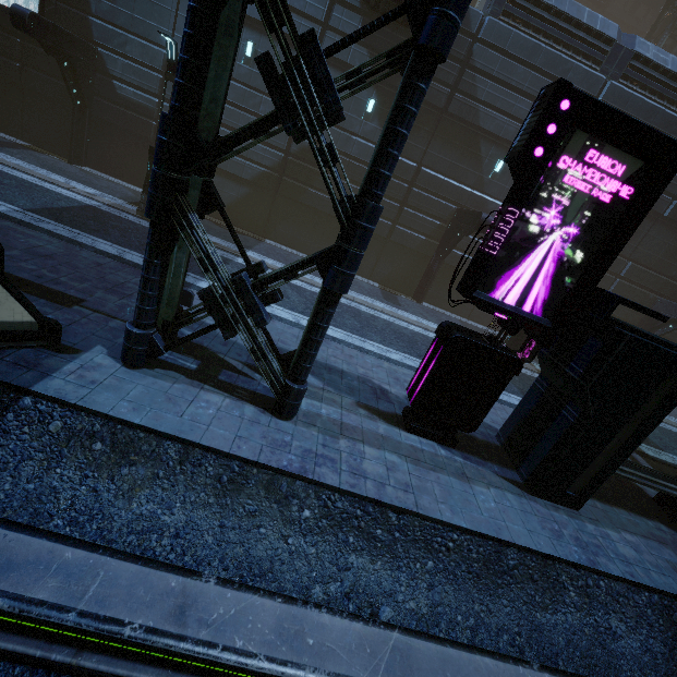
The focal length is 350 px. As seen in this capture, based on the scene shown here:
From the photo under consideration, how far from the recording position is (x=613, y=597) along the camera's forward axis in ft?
18.6

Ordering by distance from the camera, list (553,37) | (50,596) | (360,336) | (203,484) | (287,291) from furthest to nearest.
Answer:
(553,37), (287,291), (360,336), (203,484), (50,596)

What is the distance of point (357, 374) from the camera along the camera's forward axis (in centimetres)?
842

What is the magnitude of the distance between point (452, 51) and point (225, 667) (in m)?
19.9

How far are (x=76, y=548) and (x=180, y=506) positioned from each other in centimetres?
124

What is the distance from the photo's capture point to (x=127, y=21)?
1465cm

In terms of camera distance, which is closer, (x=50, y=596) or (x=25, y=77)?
(x=50, y=596)

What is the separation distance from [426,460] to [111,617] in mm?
4941

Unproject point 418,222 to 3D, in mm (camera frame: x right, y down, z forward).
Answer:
(3973, -5782, 17429)

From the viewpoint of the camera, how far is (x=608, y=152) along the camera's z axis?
5.17 metres

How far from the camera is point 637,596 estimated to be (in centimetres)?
576

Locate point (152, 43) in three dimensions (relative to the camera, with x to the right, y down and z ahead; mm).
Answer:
(-8128, -12880, 15098)

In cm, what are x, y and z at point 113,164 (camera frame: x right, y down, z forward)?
(-1090, -847, 1683)

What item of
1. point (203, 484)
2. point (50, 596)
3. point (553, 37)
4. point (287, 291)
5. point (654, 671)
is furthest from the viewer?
point (553, 37)

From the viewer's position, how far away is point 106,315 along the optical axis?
658 cm

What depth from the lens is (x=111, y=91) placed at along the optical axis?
15465mm

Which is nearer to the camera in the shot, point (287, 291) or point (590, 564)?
point (590, 564)

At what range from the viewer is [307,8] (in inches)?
560

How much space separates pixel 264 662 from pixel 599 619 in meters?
5.47

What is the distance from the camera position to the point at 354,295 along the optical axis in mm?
14799

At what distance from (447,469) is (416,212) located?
14.0m

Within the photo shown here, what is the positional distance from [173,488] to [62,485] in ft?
4.26

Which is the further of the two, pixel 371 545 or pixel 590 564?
pixel 590 564
